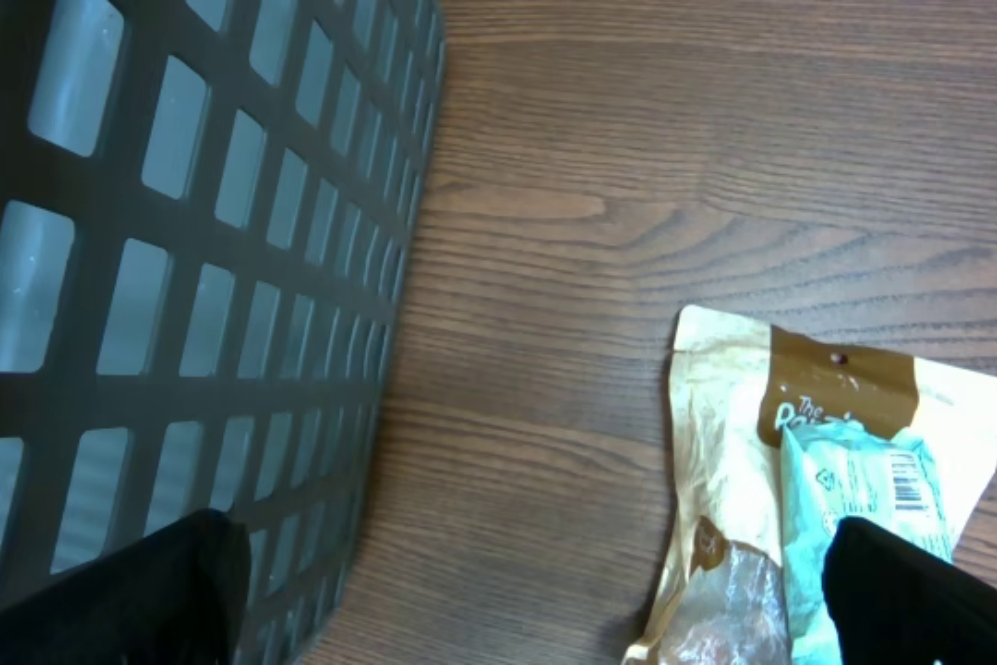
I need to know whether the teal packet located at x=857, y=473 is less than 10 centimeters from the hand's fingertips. no
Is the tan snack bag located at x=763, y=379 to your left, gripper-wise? no
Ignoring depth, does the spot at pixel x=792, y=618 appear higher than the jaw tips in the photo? no
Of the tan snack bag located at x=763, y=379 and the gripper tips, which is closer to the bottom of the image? the gripper tips
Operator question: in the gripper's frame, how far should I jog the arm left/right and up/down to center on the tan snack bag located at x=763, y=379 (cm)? right 10.9 centimeters and down 6.6 centimeters
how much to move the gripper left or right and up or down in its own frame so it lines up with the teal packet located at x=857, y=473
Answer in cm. right 13.8 centimeters and down 8.8 centimeters
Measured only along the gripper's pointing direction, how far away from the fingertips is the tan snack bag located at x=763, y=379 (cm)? 16.5 centimeters
